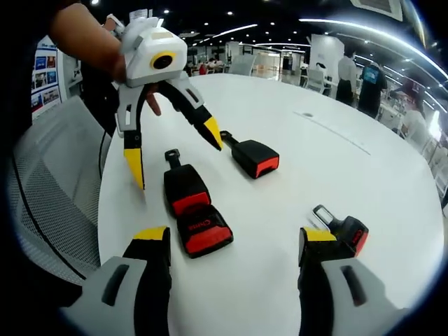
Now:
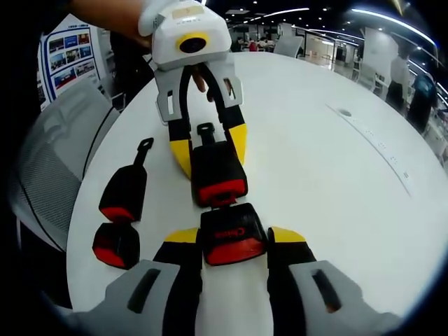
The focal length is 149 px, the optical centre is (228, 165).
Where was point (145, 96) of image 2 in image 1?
hidden
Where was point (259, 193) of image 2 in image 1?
[281, 167]
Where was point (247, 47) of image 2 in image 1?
[197, 70]
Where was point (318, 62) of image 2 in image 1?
[266, 75]
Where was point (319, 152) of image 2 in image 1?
[300, 141]
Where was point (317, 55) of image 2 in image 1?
[264, 68]
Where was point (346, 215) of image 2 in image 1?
[332, 169]
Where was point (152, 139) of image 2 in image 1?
[175, 151]
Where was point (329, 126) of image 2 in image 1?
[299, 126]
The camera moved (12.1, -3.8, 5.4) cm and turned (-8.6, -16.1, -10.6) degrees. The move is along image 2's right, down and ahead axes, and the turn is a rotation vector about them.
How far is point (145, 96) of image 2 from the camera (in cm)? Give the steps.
Same point in image 1: hidden, so can't triangulate
Depth by eye: about 46.9 cm
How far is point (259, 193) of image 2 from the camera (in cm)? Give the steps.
Same point in image 1: (281, 167)
Lens distortion: small
Corrected for the turn = (281, 167) rotated by (8.6, 16.1, 10.6) degrees = (336, 159)
Parallax in x = 336 - 259 = 77 px
Pixels from centre = 336 - 228 = 108 px
Depth = (focal length * move right - pixels from centre * move ahead) / parallax = (149 * 12.1 - 108 * 5.4) / 77 = (1802.9 - 583.2) / 77 = 1219.7 / 77 = 15.8 cm
